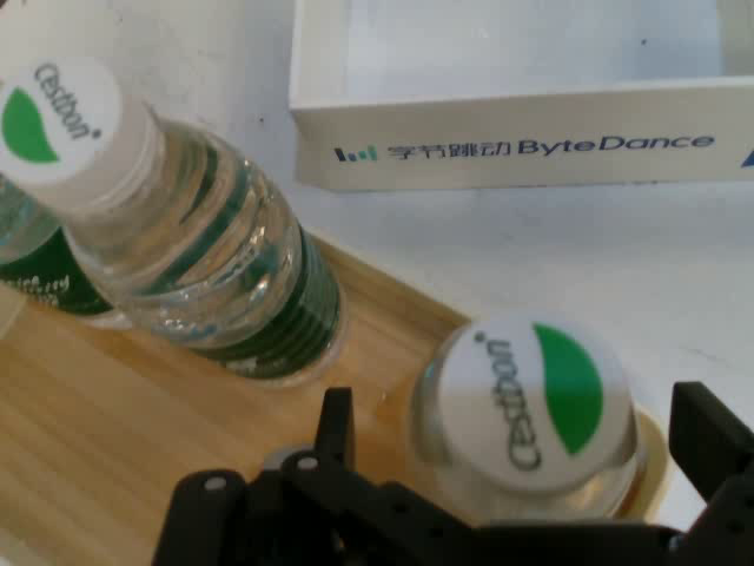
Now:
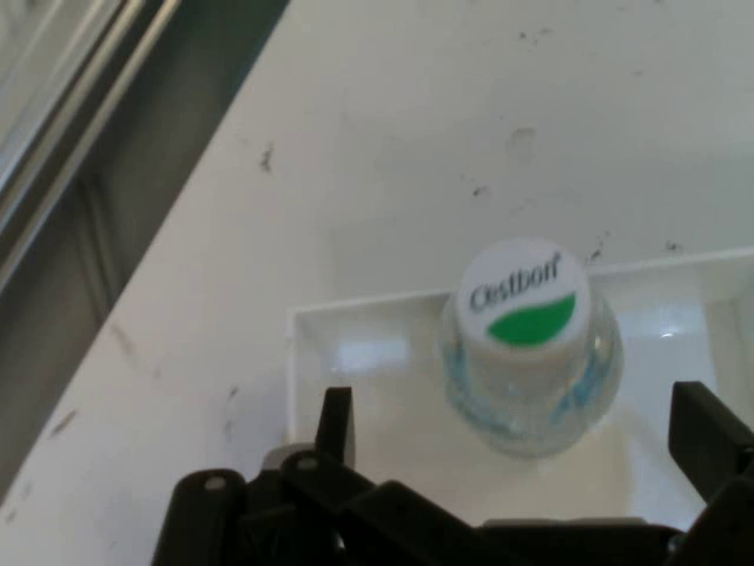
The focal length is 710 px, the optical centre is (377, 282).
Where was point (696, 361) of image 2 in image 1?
out of view
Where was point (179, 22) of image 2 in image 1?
out of view
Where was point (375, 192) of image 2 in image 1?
out of view
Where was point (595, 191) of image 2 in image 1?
out of view
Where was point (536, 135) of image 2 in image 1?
out of view
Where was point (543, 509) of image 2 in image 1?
out of view
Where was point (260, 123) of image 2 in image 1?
out of view
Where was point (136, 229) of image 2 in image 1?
out of view
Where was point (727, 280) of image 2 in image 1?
out of view
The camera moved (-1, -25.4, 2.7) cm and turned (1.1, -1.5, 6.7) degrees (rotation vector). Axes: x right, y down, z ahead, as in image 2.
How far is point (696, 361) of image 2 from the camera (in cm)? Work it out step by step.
In image 1: out of view, so can't triangulate
Depth by eye: about 33.0 cm
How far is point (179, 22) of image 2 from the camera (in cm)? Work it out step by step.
In image 1: out of view, so can't triangulate
Depth by eye: about 59.2 cm
